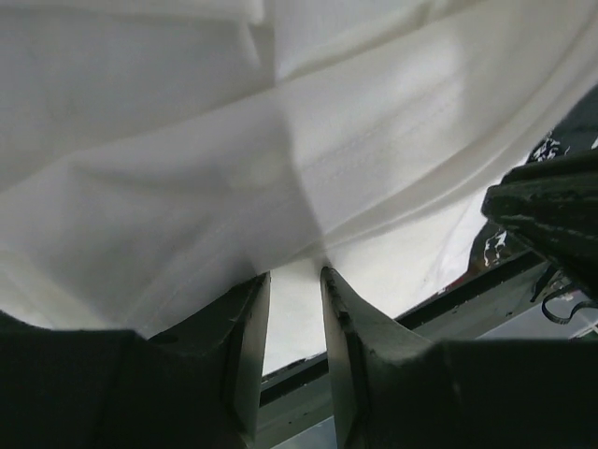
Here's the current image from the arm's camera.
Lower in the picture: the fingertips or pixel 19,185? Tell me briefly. In the picture, the fingertips appear lower than pixel 19,185.
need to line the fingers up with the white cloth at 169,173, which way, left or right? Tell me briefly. Left, no doubt.
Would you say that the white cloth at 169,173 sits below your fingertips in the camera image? No.
